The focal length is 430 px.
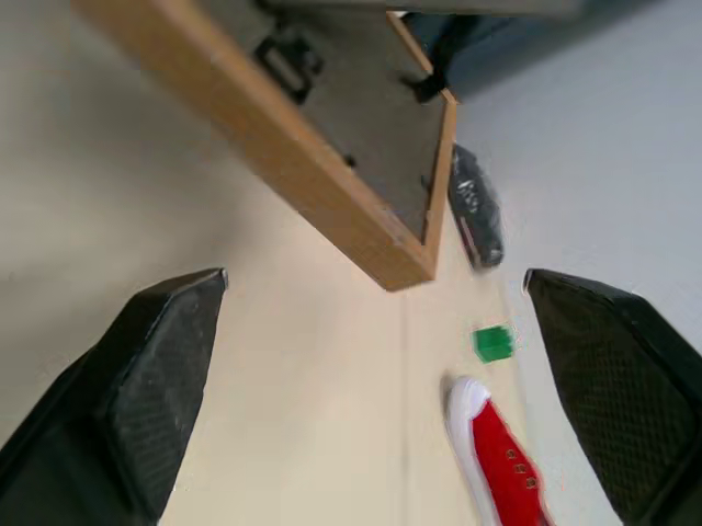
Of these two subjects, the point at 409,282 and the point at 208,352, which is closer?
the point at 208,352

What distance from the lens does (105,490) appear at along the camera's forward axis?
0.059m

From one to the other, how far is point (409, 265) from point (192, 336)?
0.080 metres

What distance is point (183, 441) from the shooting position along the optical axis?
75mm

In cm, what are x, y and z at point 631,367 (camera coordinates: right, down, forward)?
(4.4, 1.6, 6.5)

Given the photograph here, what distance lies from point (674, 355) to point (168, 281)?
0.084 metres

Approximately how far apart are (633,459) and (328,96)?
11.4cm

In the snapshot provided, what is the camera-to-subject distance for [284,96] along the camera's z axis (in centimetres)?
11.2

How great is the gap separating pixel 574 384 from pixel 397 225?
7.1 centimetres

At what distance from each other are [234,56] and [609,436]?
10.8 cm

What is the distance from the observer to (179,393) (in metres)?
0.073

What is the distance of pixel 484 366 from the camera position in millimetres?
525

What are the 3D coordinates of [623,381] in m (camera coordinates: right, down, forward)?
(0.044, 0.019, 0.067)

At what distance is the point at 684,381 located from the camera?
0.187 feet

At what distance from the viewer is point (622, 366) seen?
0.067 meters

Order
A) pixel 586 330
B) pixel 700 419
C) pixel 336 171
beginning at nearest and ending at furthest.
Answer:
pixel 700 419 → pixel 586 330 → pixel 336 171

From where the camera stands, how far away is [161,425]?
0.217ft

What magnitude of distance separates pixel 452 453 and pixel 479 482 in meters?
0.031

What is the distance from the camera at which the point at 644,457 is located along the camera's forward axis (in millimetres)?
63

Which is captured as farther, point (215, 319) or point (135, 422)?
point (215, 319)

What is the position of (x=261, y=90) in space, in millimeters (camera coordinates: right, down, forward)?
(-20, -42, 105)

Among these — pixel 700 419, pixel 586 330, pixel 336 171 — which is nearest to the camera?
pixel 700 419

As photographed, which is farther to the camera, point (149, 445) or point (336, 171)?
point (336, 171)
